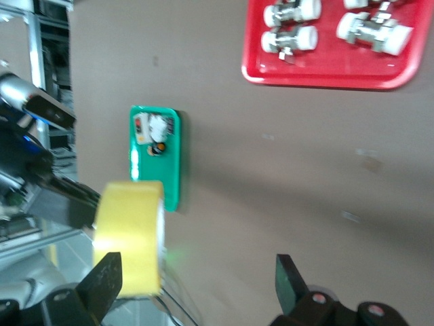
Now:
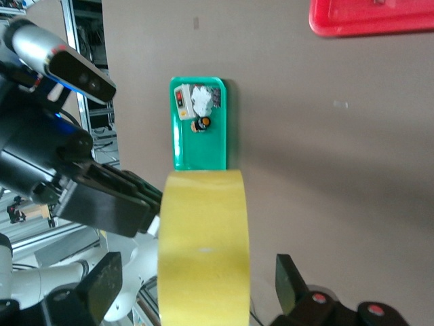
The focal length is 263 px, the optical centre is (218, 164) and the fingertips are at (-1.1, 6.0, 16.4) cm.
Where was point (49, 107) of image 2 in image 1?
[17, 131]
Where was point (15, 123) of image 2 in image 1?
out of view
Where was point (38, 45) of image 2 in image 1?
[18, 90]
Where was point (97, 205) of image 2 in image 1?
[56, 205]
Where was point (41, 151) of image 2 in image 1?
[12, 165]
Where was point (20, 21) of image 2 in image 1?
[6, 74]
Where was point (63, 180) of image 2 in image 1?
[29, 187]
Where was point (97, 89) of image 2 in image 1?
[61, 120]
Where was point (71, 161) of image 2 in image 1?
[35, 173]
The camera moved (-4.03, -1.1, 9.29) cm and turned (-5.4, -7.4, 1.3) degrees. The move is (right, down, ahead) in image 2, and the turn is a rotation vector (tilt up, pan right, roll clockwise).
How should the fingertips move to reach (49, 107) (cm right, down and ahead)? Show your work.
Match in image 1: (17, 131)
Lens distortion: small, but the shift is too small to rely on once the turn is undone
Estimated depth ≈ 24.5 cm
Right of the camera ≈ -16.0 cm
Down from the camera ≈ -5.3 cm
Offset = (right, down, depth) - fingertips = (-16.0, -5.3, 24.5) - (-1.1, 6.0, 16.4) = (-14.9, -11.3, 8.1) cm
Is that point where the fingertips would close? no
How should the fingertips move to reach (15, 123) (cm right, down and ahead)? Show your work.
Match in image 1: out of view, so can't triangulate
Estimated depth ≈ 20.9 cm
Right of the camera ≈ -16.3 cm
Down from the camera ≈ -3.3 cm
Offset = (right, down, depth) - fingertips = (-16.3, -3.3, 20.9) - (-1.1, 6.0, 16.4) = (-15.2, -9.3, 4.5) cm
Is that point where the fingertips would close? no
